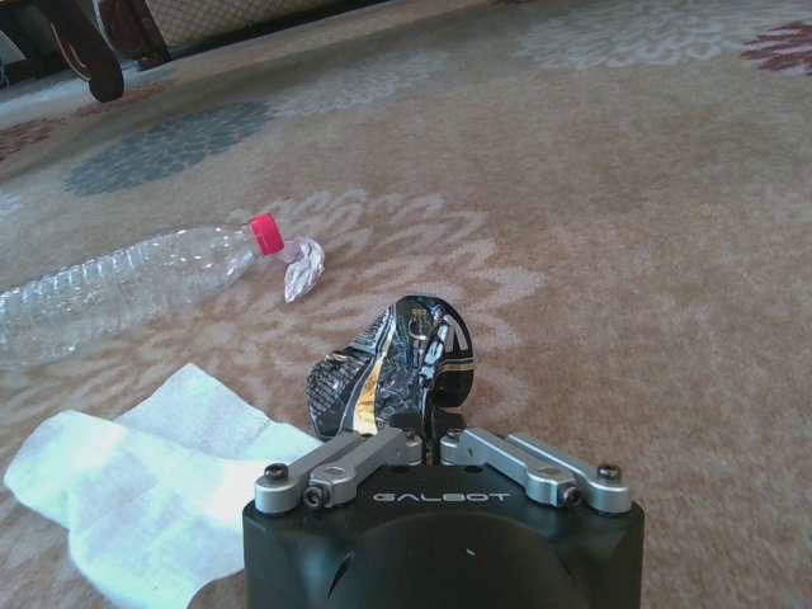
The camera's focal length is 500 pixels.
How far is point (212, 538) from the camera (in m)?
0.213
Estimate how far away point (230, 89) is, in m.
1.098
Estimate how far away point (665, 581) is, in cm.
17.3
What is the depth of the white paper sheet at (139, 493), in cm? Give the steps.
Physical span ≈ 12.1 cm
Edges: (87, 578), (211, 377)
Span in pixels = √((211 − 87)² + (578 − 377)²) = 236 px
Distance from the camera = focal length × physical span ÷ span in pixels = 500 × 12.1 ÷ 236 = 25.6 cm
